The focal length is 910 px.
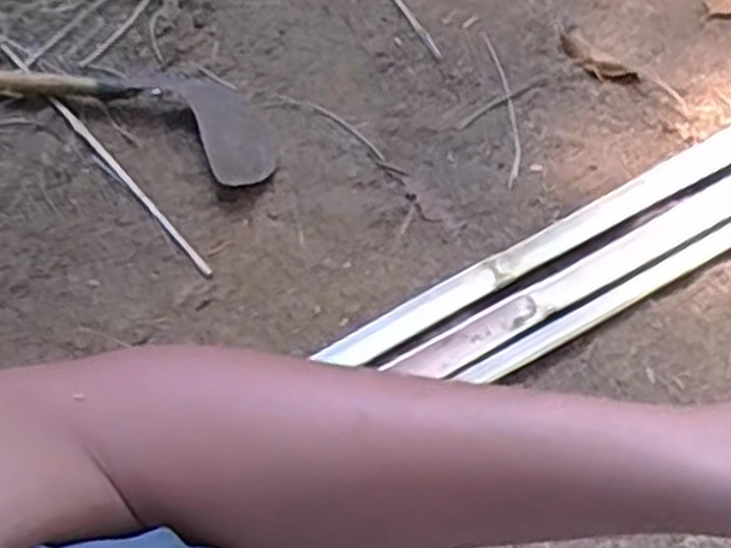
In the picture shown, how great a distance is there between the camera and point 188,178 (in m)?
1.019

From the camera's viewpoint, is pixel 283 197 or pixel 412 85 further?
pixel 412 85

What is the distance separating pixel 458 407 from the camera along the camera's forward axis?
315 mm

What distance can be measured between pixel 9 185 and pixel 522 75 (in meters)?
0.614

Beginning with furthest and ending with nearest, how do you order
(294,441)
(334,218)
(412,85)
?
(412,85), (334,218), (294,441)

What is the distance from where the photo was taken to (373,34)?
3.797ft

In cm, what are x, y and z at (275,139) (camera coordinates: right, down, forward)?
(-10.2, -15.1, 102.9)

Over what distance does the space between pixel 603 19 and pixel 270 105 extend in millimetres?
440

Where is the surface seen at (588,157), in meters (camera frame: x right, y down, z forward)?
(0.254, -0.132, 1.046)

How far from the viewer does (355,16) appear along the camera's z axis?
3.872 ft

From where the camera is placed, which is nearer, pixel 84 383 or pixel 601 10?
pixel 84 383

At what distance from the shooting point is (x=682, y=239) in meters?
0.963

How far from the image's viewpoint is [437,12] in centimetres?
119.3

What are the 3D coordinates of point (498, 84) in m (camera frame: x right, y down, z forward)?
(0.161, -0.230, 1.118)

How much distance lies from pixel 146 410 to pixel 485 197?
0.723 m

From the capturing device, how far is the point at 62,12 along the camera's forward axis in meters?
1.182

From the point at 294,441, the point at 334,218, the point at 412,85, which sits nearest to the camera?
the point at 294,441

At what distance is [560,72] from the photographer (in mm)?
1113

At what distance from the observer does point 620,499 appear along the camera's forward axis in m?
0.287

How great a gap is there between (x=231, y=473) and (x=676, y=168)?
2.696ft

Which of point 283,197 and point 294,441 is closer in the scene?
point 294,441

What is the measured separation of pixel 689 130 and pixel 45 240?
735 millimetres

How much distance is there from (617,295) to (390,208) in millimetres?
255
